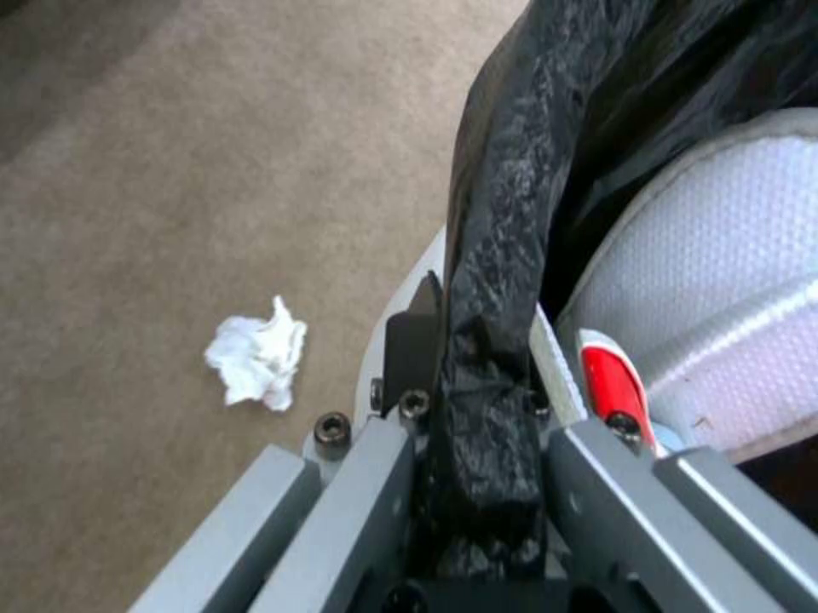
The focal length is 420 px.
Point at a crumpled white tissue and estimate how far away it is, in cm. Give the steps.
Position in the image: (255, 363)
Edge pixels: (210, 342), (299, 359)
Size in pixels = √((299 - 210)² + (359 - 342)²) = 91 px
Real size ≈ 9.1 cm
Distance from the camera = focal length × real size / size in pixels = 420 × 9.1 / 91 = 42.0 cm
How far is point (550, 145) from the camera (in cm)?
8.9
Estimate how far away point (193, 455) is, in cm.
40.7
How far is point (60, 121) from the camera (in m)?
0.48
